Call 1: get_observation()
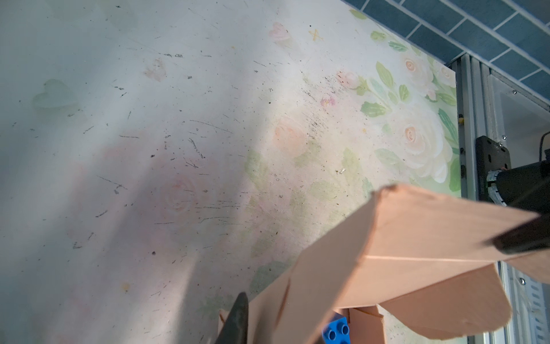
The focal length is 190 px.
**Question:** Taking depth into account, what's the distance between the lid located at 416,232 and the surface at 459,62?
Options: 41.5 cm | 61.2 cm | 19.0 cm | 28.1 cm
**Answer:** 61.2 cm

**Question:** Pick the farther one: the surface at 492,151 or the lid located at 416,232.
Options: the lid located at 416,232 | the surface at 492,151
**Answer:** the surface at 492,151

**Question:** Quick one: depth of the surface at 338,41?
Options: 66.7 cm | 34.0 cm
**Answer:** 34.0 cm

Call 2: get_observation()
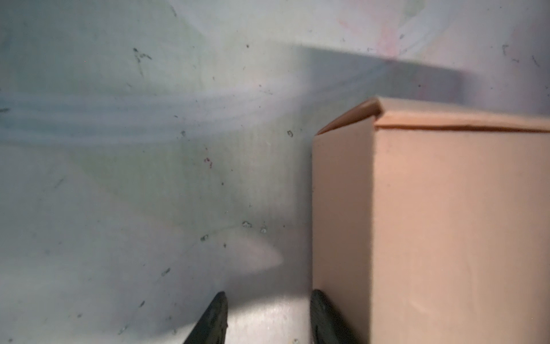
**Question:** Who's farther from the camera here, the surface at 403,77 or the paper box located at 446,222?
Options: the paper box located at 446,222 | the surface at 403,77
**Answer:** the surface at 403,77

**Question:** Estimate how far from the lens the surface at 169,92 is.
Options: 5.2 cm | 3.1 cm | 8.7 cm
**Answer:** 8.7 cm

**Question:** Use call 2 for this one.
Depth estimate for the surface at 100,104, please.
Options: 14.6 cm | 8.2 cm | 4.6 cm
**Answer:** 8.2 cm

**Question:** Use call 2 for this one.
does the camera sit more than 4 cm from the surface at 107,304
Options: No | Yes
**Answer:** Yes

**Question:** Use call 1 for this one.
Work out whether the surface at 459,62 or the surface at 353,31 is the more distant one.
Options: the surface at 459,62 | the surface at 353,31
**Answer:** the surface at 459,62

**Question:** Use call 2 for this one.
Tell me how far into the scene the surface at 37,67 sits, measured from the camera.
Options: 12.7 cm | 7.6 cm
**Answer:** 7.6 cm

